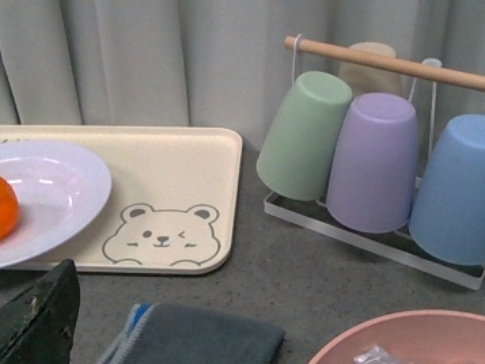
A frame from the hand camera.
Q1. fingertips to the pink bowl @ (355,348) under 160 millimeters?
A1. No.

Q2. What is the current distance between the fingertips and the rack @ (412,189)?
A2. 39.0 centimeters.

